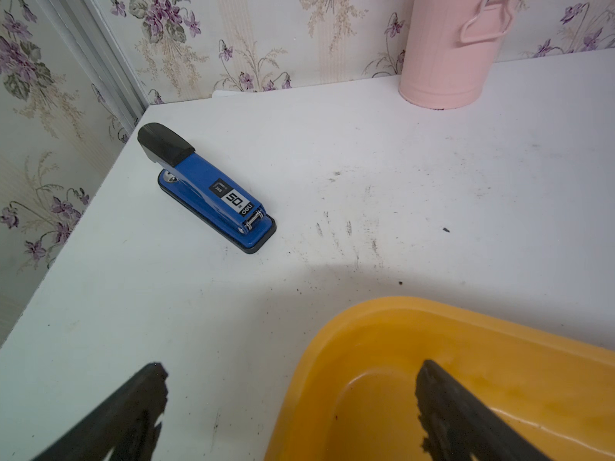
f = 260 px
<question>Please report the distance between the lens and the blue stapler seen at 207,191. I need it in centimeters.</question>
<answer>20.1</answer>
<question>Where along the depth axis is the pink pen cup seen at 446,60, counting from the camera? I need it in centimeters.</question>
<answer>26.1</answer>
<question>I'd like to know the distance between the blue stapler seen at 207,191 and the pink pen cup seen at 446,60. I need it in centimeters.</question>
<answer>25.7</answer>
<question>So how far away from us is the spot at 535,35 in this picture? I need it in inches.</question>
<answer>14.2</answer>
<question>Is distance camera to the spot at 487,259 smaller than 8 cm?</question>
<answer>no</answer>
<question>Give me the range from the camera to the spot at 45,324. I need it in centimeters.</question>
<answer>19.7</answer>
